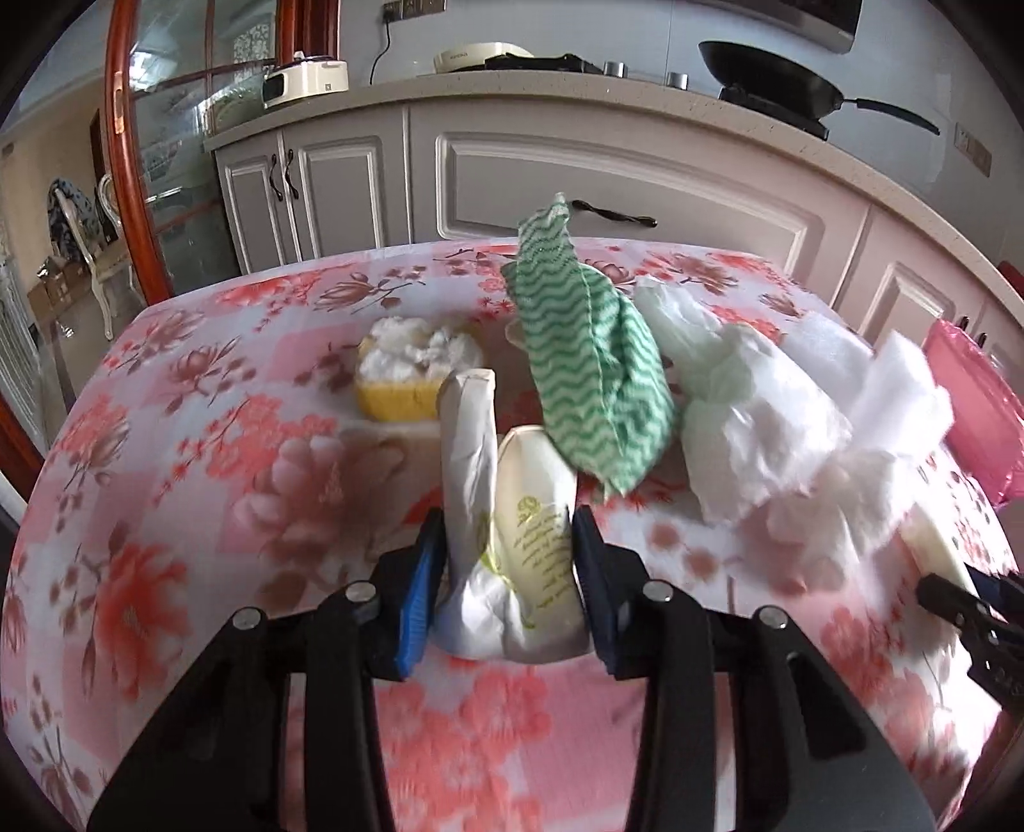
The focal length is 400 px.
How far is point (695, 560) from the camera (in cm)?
14.0
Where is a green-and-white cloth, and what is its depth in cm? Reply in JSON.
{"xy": [595, 362], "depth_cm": 13.4}
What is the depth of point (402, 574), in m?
0.083
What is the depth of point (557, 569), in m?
0.096
